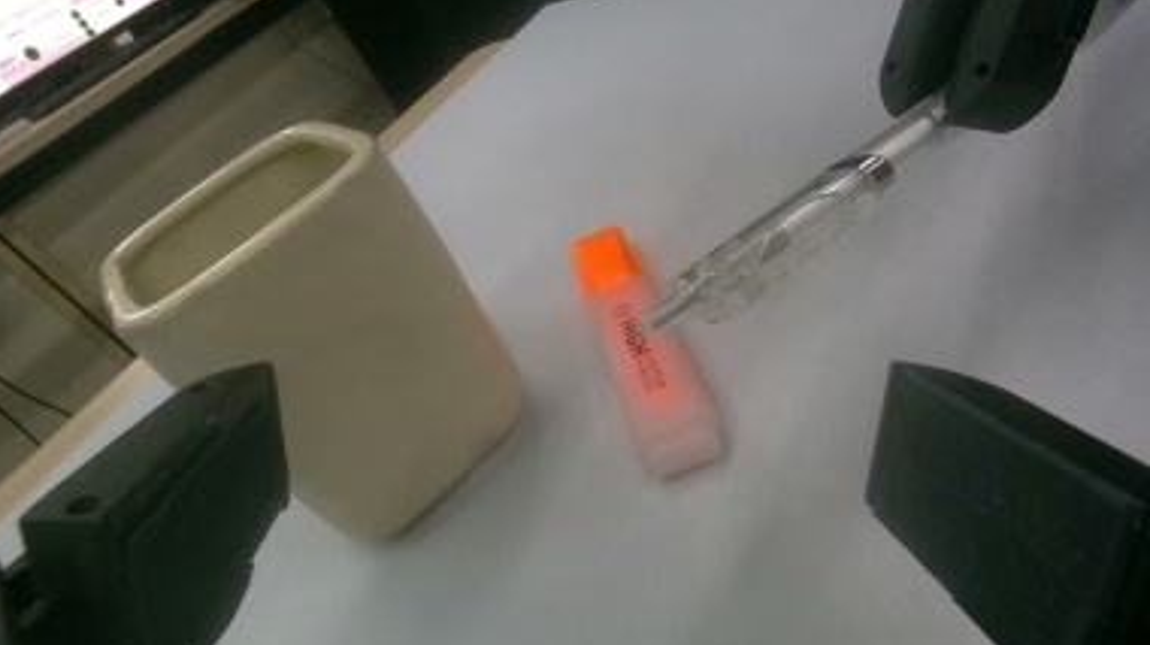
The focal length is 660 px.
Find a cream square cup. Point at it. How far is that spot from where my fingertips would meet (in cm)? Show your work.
Where the fingertips would meet: pixel (565, 392), depth ~ 11.4 cm
Cream square cup: pixel (319, 325), depth ~ 16.8 cm
Ahead = object depth - fingertip depth = 16.8 - 11.4 = 5.4 cm
Right of the fingertips ~ -5.8 cm
Down from the fingertips ~ -1.3 cm
Straight-line distance = sqrt(ahead**2 + right**2 + down**2) = sqrt(5.4**2 + (-5.8)**2 + (-1.3)**2) = 8.0 cm
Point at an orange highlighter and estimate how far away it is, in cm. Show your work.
Location: (646, 349)
Edges: (608, 363), (680, 337)
Size in pixels = sqrt((680 - 608)**2 + (363 - 337)**2) = 77 px
True size ~ 2.4 cm
Depth = focal length * true size / size in pixels = 660 * 2.4 / 77 = 20.6 cm
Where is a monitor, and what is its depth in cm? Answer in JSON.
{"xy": [1, 46], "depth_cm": 140.7}
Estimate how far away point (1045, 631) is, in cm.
6.7
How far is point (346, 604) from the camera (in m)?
0.208
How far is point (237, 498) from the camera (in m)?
0.077
